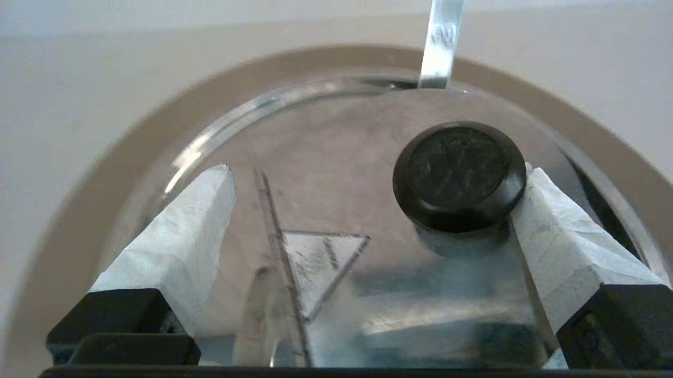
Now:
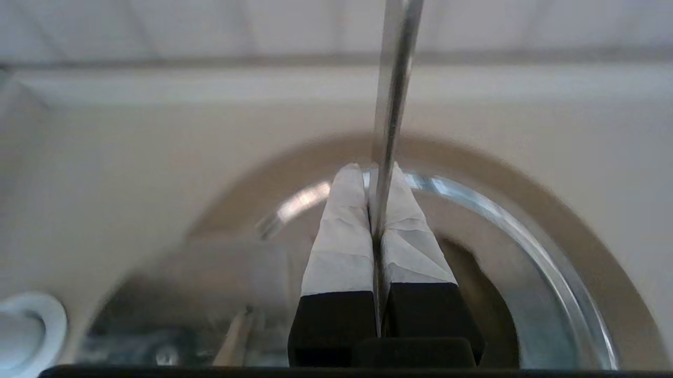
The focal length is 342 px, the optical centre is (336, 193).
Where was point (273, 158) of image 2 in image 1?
[237, 67]
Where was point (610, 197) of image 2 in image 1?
[632, 89]
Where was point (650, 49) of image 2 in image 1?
out of view
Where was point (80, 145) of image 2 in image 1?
out of view
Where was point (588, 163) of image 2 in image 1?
[600, 60]
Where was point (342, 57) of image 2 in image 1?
out of view
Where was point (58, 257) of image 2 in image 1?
out of view
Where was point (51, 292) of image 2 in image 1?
out of view
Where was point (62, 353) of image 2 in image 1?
out of view
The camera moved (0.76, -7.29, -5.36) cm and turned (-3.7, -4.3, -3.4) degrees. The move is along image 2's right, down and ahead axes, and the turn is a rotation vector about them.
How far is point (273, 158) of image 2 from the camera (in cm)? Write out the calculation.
In image 1: (237, 67)
Lens distortion: small
Corrected for the turn = (237, 67) rotated by (3.7, 4.3, 3.4) degrees = (270, 39)
Parallax in y = 39 − 158 = -119 px
Pixels from centre = 39 − 193 = -154 px
Depth = (focal length × move down − pixels from centre × move ahead) ÷ parallax = (342 × (-7.29) − (-154) × (-5.36)) ÷ (-119) = (-2493.18 − 825.44) ÷ (-119) = -3318.62 ÷ (-119) = 27.9 cm
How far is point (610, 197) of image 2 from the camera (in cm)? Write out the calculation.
In image 1: (632, 89)
Lens distortion: small
Corrected for the turn = (632, 89) rotated by (3.7, 4.3, 3.4) degrees = (694, 76)
Parallax in y = 76 − 197 = -121 px
Pixels from centre = 76 − 193 = -117 px
Depth = (focal length × move down − pixels from centre × move ahead) ÷ parallax = (342 × (-7.29) − (-117) × (-5.36)) ÷ (-121) = (-2493.18 − 627.12) ÷ (-121) = -3120.3 ÷ (-121) = 25.8 cm
